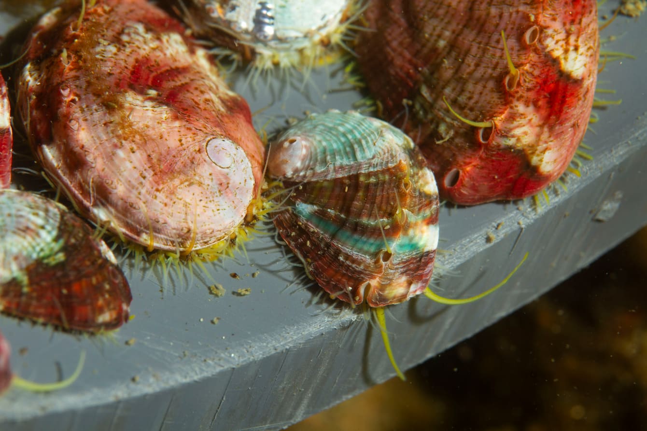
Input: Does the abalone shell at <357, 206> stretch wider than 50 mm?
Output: Nope
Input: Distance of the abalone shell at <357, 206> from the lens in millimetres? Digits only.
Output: 81
